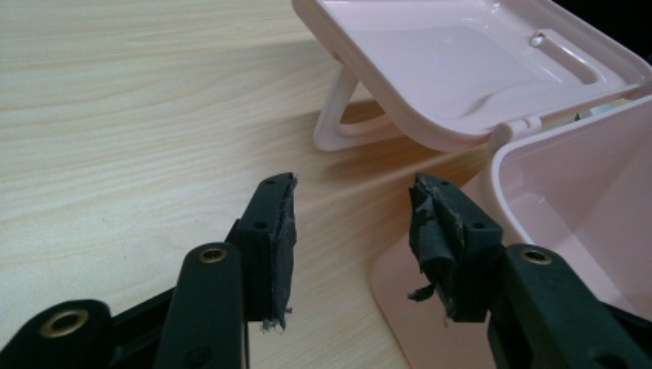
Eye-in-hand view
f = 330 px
Q: How far is the box wall at (571, 191) from where the picture was taken (mm)?
A: Approximately 285 mm
Q: Which is the more distant of the spot at pixel (611, 314) and the spot at pixel (76, 136)?
A: The spot at pixel (76, 136)
Q: Is the camera more than 100 mm away from the spot at pixel (538, 185)? True or false?
A: True
Q: The spot at pixel (137, 236) or the spot at pixel (266, 120): which one is nearer the camera?
A: The spot at pixel (137, 236)
